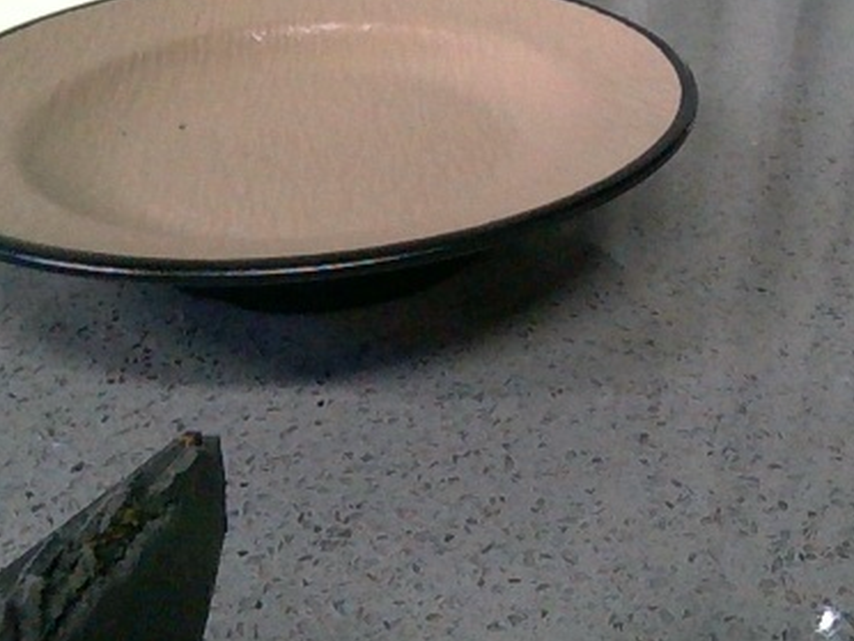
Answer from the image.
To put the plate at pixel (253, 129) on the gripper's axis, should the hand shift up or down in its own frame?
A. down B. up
A
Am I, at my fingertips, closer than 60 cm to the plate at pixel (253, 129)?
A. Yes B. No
A
